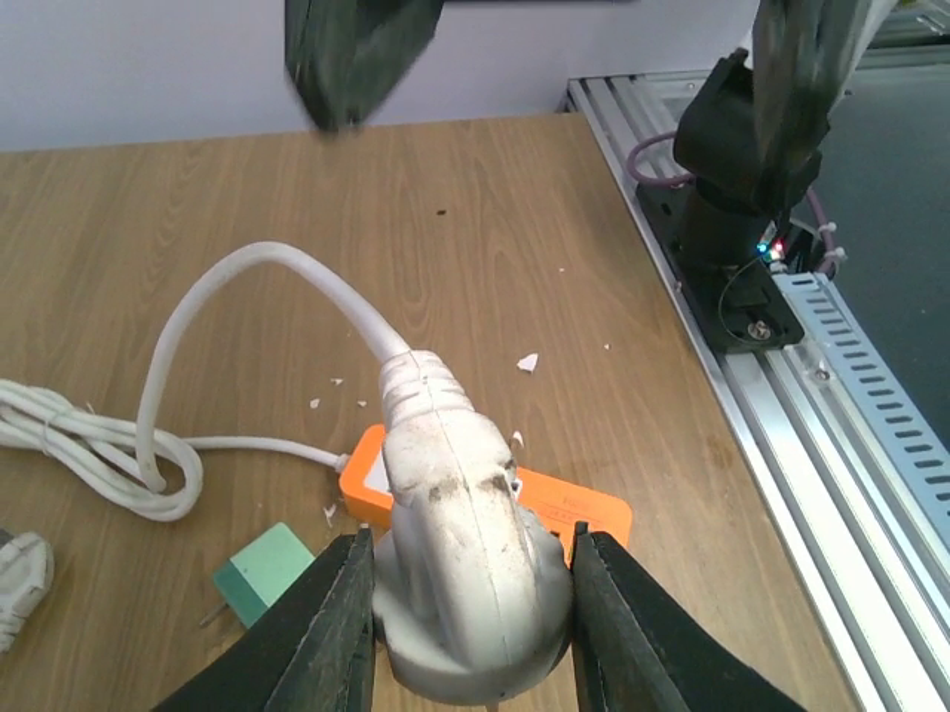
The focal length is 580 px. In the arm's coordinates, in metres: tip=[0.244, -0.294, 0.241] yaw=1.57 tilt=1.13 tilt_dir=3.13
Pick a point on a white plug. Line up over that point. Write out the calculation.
White plug: pixel (472, 594)
Where the gripper would land: (477, 570)
Offset right in the image ~ 0.000 m
Offset up in the image ~ -0.008 m
Image right, in the arm's axes = (cos(yaw), sin(yaw)) = (cos(1.57), sin(1.57)) = (0.001, 1.000)
Image up, in the arm's axes = (-sin(yaw), cos(yaw)) = (-1.000, 0.001)
Move = offset right * image right + offset up * image up = 0.000 * (0.001, 1.000) + (-0.008) * (-1.000, 0.001) = (0.008, 0.000) m
Target = tip + move = (0.244, -0.294) + (0.008, 0.000) = (0.252, -0.294) m
Distance to move = sqrt(0.008**2 + 0.000**2) = 0.008 m
Lined up to begin with (within 0.02 m)? 0.008 < 0.02, so yes
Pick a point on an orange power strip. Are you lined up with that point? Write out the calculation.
Orange power strip: pixel (561, 503)
Where the gripper would land: (477, 570)
Offset right in the image ~ 0.047 m
Offset up in the image ~ 0.106 m
Image right, in the arm's axes = (cos(yaw), sin(yaw)) = (cos(1.57), sin(1.57)) = (0.001, 1.000)
Image up, in the arm's axes = (-sin(yaw), cos(yaw)) = (-1.000, 0.001)
Move = offset right * image right + offset up * image up = 0.047 * (0.001, 1.000) + 0.106 * (-1.000, 0.001) = (-0.106, 0.047) m
Target = tip + move = (0.244, -0.294) + (-0.106, 0.047) = (0.138, -0.247) m
Distance to move = sqrt((-0.106)**2 + 0.047**2) = 0.116 m
Lined up (within 0.02 m)? 0.116 >= 0.02, so no
